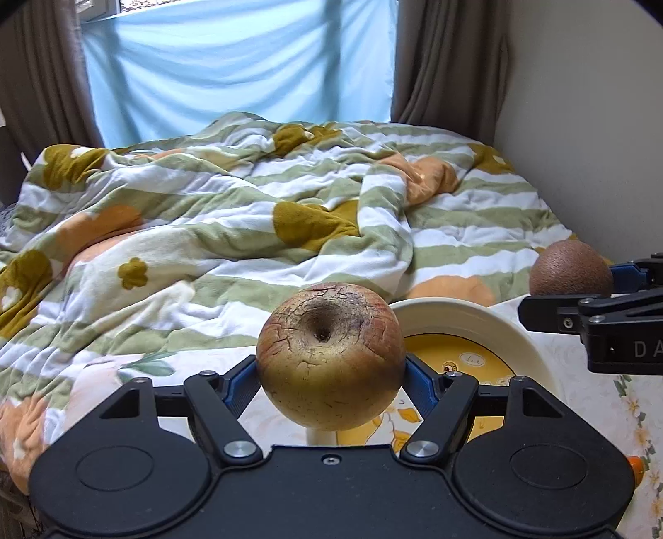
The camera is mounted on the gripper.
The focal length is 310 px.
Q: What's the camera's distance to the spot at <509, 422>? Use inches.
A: About 2.6 in.
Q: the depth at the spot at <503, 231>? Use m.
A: About 0.641 m.
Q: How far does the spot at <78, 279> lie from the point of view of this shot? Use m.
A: About 0.489 m.
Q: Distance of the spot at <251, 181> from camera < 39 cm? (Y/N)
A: N.
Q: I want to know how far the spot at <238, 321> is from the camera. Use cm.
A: About 45.7 cm.
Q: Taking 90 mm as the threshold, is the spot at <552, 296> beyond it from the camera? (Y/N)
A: Y.
